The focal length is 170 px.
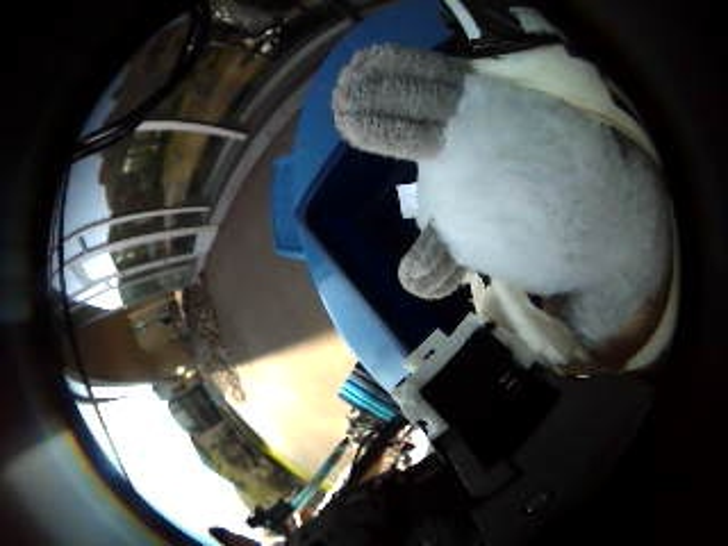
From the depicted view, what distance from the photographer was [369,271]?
0.588ft

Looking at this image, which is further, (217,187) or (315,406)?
(315,406)

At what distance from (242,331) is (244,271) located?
1.211 m

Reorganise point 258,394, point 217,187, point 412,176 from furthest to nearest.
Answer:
1. point 258,394
2. point 217,187
3. point 412,176

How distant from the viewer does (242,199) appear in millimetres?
1546

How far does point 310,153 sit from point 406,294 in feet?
0.869

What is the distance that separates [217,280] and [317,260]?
10.496 feet

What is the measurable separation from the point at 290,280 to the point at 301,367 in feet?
3.424

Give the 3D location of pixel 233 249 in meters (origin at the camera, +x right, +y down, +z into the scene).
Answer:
(-1.615, -0.243, 1.844)

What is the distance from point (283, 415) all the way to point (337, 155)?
167.22 inches

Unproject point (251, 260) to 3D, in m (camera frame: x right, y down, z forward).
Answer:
(-1.196, -0.087, 1.669)

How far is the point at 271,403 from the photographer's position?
269.2 cm

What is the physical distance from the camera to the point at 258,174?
1.350m

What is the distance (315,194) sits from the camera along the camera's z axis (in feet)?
0.496

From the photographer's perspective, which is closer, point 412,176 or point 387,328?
point 387,328

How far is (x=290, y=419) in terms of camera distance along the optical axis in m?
2.555

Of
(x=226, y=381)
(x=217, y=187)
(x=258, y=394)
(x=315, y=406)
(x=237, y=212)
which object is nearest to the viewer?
(x=217, y=187)

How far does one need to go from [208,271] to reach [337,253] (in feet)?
12.373

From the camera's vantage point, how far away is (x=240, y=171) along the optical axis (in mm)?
1311

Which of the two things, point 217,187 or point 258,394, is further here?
point 258,394

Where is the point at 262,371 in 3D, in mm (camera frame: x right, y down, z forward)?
(-1689, 1753, 2400)

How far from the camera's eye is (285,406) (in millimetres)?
2397

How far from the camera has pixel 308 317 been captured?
1428 mm
